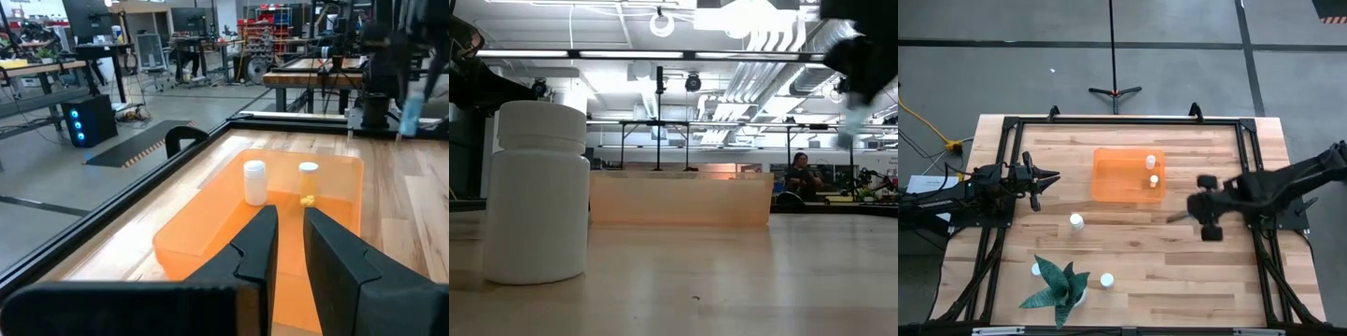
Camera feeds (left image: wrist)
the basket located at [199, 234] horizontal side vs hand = left
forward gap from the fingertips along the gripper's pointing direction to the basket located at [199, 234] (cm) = 22.3
